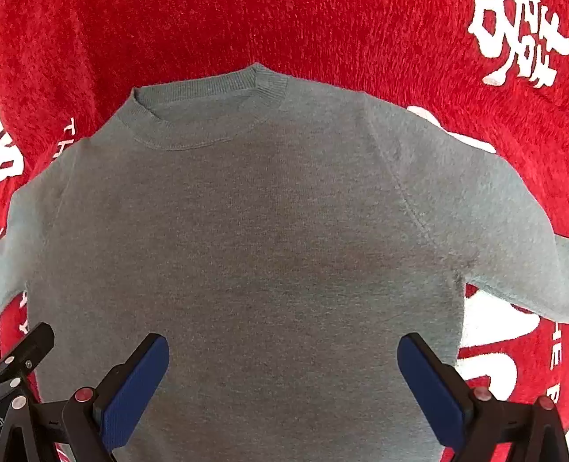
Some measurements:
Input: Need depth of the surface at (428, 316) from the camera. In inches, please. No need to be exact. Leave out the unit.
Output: 6
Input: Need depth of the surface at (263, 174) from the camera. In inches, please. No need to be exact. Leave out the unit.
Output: 8
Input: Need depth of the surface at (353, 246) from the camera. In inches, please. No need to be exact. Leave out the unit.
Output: 7
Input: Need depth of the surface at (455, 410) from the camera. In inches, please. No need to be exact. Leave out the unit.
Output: 2
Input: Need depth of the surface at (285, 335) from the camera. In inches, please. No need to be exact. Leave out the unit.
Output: 6
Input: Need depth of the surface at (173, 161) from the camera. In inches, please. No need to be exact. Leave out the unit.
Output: 8
